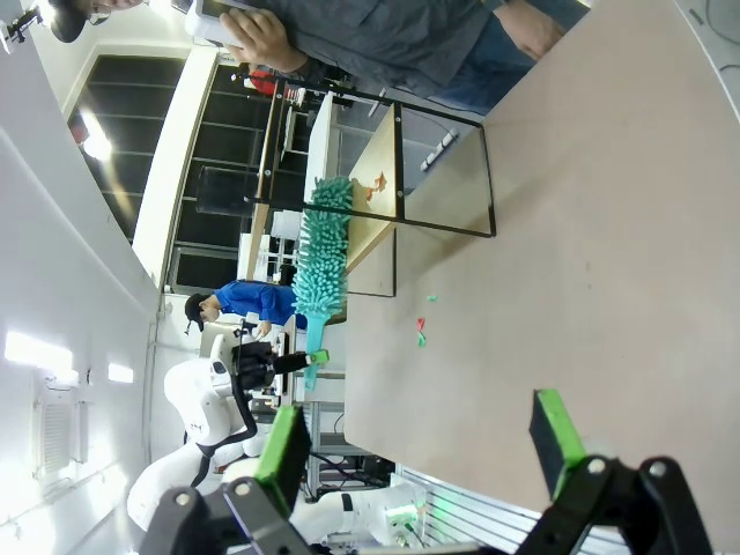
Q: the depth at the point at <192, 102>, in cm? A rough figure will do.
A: 516 cm
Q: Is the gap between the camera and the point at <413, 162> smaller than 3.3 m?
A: yes
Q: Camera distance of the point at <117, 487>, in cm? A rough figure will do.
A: 349 cm
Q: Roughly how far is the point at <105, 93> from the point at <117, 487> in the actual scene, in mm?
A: 5157 mm
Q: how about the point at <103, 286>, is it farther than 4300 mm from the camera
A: no
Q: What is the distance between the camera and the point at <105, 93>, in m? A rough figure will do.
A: 4.80 m
